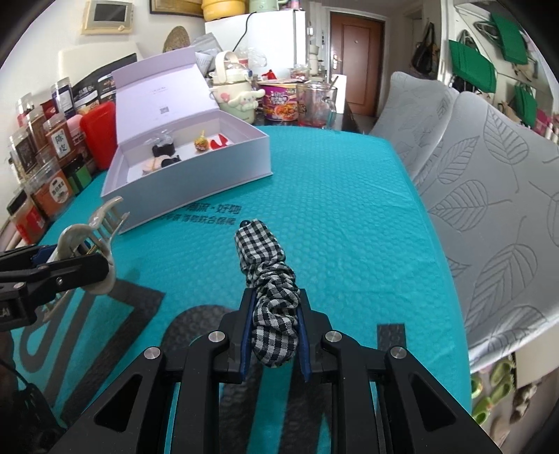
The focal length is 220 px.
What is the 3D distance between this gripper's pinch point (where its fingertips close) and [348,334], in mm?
63

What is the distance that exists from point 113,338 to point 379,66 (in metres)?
4.16

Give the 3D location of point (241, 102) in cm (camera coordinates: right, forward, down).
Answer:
(-6.9, 38.2, -28.4)

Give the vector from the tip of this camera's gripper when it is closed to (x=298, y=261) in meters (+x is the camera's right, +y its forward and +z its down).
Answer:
(0.020, 0.059, -0.016)

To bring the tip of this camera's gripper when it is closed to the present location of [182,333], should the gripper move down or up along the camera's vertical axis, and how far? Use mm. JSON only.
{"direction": "down", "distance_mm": 37}

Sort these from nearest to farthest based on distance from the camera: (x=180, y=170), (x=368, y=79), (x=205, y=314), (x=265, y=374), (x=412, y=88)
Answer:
1. (x=265, y=374)
2. (x=205, y=314)
3. (x=180, y=170)
4. (x=412, y=88)
5. (x=368, y=79)

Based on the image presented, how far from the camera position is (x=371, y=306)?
6.01 inches

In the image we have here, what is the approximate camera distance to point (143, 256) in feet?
0.64

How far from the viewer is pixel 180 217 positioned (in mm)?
235

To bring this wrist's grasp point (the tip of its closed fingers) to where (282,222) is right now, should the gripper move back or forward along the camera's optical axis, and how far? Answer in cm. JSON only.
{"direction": "forward", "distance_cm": 9.3}

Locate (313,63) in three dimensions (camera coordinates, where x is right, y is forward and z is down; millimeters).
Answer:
(297, 1242, -1361)

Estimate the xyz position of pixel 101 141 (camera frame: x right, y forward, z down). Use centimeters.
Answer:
(-38.1, 32.3, -21.3)

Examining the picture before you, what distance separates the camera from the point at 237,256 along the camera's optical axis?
0.19 metres

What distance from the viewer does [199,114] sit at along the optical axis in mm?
364

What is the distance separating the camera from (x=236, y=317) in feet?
0.30

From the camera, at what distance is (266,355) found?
0.09m

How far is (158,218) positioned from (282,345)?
0.22m

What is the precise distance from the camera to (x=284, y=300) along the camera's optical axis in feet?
0.33

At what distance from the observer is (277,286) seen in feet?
0.34

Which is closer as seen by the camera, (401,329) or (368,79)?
(401,329)

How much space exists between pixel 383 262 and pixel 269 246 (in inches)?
4.55

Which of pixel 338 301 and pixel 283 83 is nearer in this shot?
pixel 338 301

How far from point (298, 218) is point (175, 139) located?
1.061 ft

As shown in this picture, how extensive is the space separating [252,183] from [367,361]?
250mm

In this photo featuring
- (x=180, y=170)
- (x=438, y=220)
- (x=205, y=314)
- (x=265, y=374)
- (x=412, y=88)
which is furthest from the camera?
(x=412, y=88)

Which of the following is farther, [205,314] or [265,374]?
[205,314]

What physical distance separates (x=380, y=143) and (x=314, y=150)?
131mm
